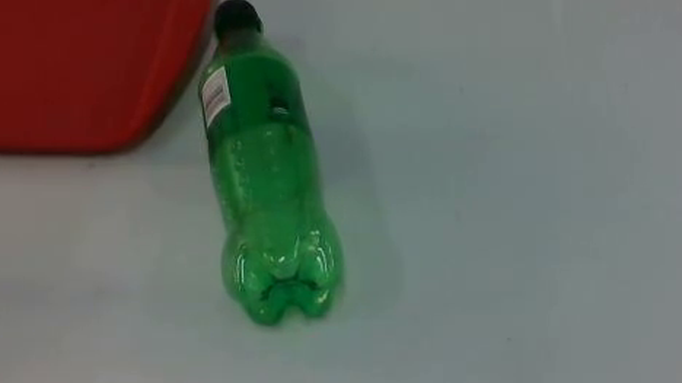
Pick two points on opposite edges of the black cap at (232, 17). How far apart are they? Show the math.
Real size: about 2.7 cm
Endpoints: (214, 20), (256, 14)
Size in the image = sqrt((256 - 214)^2 + (20 - 14)^2) = 42 px
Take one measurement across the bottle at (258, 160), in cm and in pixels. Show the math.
Real size: about 5.9 cm
Endpoints: (210, 168), (315, 151)
Size in the image = sqrt((315 - 210)^2 + (168 - 151)^2) = 106 px
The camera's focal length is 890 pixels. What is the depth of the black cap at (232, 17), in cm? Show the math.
Distance = focal length * real size / size in the image = 890 * 2.7 / 42 = 57.2 cm
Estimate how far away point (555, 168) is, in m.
0.547
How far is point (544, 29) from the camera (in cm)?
63.5
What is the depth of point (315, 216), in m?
0.466
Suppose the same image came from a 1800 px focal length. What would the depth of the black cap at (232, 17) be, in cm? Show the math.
Distance = focal length * real size / size in the image = 1800 * 2.7 / 42 = 115.7 cm
